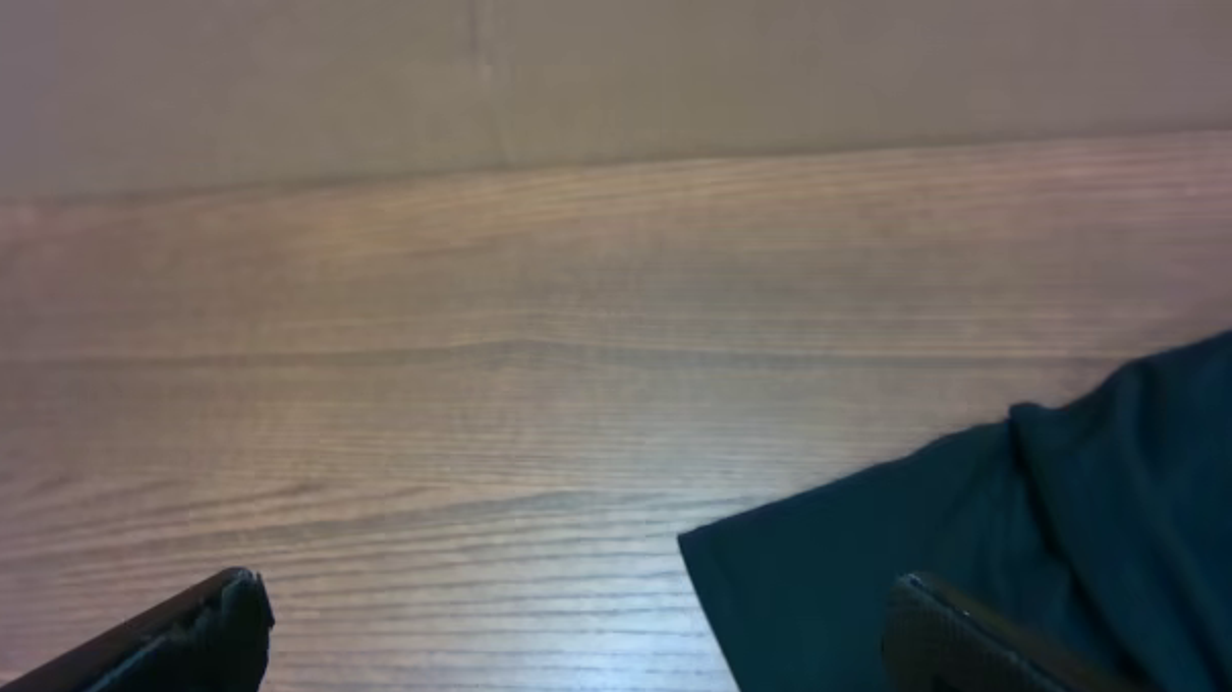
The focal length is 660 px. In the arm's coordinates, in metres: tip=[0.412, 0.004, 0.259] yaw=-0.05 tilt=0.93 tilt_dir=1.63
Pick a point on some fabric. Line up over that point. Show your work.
Fabric: pixel (1057, 507)
Going straight down, the gripper lands at: (652, 684)
Offset right in the picture ≈ 0.193 m
Offset up in the picture ≈ 0.073 m
Picture right, in the arm's axes = (cos(yaw), sin(yaw)) = (cos(-0.05), sin(-0.05)) = (0.999, -0.050)
Picture up, in the arm's axes = (-sin(yaw), cos(yaw)) = (0.050, 0.999)
Move = offset right × picture right + offset up × picture up = 0.193 × (0.999, -0.050) + 0.073 × (0.050, 0.999) = (0.196, 0.063) m
Goal = tip + move = (0.412, 0.004) + (0.196, 0.063) = (0.608, 0.067) m
Distance to move = √(0.196² + 0.063²) = 0.206 m
Lined up before moving (within 0.02 m)? 0.206 ≥ 0.02, so no
